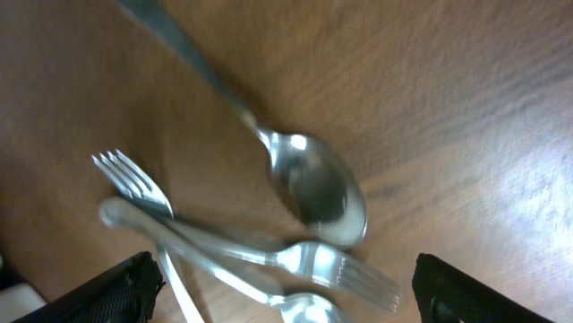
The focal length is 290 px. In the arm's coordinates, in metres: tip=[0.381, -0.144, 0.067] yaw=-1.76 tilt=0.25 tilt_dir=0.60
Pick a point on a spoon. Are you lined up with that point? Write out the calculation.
Spoon: pixel (313, 180)
Where the gripper would land: (308, 188)
Offset right in the picture ~ 0.002 m
Offset up in the picture ~ 0.004 m
Picture right, in the arm's axes = (cos(yaw), sin(yaw)) = (cos(-1.76), sin(-1.76)) = (-0.188, -0.982)
Picture up, in the arm's axes = (-sin(yaw), cos(yaw)) = (0.982, -0.188)
Move = offset right * picture right + offset up * picture up = 0.002 * (-0.188, -0.982) + 0.004 * (0.982, -0.188) = (0.004, -0.003) m
Target = tip + move = (0.381, -0.144) + (0.004, -0.003) = (0.385, -0.147) m
Length of the move = sqrt(0.004**2 + (-0.003)**2) = 0.005 m
Lined up (within 0.02 m)? 0.005 < 0.02, so yes
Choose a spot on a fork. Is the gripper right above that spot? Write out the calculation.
Fork: pixel (315, 261)
Where the gripper would land: (308, 188)
Offset right in the picture ~ 0.005 m
Offset up in the picture ~ -0.048 m
Picture right, in the arm's axes = (cos(yaw), sin(yaw)) = (cos(-1.76), sin(-1.76)) = (-0.188, -0.982)
Picture up, in the arm's axes = (-sin(yaw), cos(yaw)) = (0.982, -0.188)
Move = offset right * picture right + offset up * picture up = 0.005 * (-0.188, -0.982) + (-0.048) * (0.982, -0.188) = (-0.048, 0.004) m
Target = tip + move = (0.381, -0.144) + (-0.048, 0.004) = (0.333, -0.140) m
Length of the move = sqrt((-0.048)**2 + 0.004**2) = 0.048 m
Lined up (within 0.02 m)? 0.048 >= 0.02, so no
